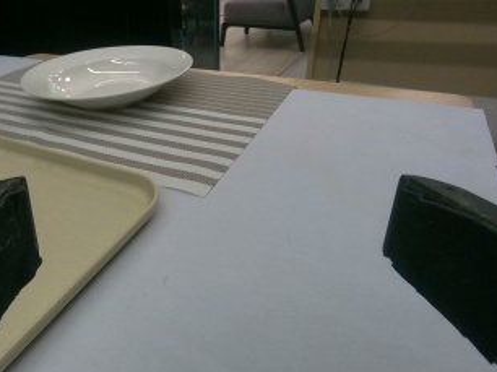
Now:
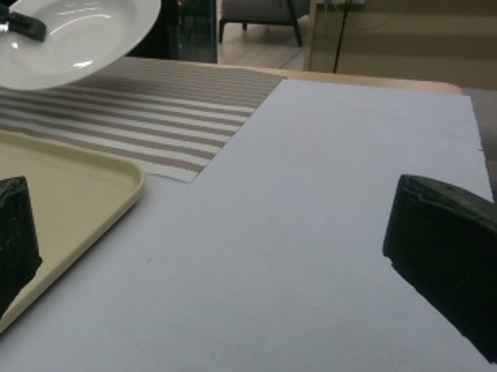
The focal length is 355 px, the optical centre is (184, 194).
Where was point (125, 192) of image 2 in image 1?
[139, 206]
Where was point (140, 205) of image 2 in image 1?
[155, 220]
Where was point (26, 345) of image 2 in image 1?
[44, 368]
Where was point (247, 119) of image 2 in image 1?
[259, 130]
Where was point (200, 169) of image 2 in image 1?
[214, 183]
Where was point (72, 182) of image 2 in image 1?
[84, 195]
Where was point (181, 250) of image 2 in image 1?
[198, 269]
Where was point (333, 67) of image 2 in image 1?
[337, 74]
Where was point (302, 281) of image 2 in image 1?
[324, 304]
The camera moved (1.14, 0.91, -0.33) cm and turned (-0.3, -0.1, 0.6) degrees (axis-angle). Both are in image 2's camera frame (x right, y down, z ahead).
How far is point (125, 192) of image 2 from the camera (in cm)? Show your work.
In image 1: (139, 206)
Lens distortion: small
With the camera's turn undone = (139, 206) rotated by (0.3, 0.1, -0.6) degrees = (140, 205)
Parallax in x = 140 - 125 = 15 px
Pixels from centre = 140 - 184 = -44 px
Depth = (focal length * move right - pixels from centre * move ahead) / parallax = (355 * 1.14 - (-44) * (-0.33)) / 15 = (404.7 - 14.52) / 15 = 390.18 / 15 = 26.0 cm
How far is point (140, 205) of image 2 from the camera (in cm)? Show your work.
In image 1: (155, 220)
Lens distortion: small
With the camera's turn undone = (155, 220) rotated by (0.3, 0.1, -0.6) degrees = (156, 218)
Parallax in x = 156 - 140 = 16 px
Pixels from centre = 156 - 184 = -28 px
Depth = (focal length * move right - pixels from centre * move ahead) / parallax = (355 * 1.14 - (-28) * (-0.33)) / 16 = (404.7 - 9.24) / 16 = 395.46 / 16 = 24.7 cm
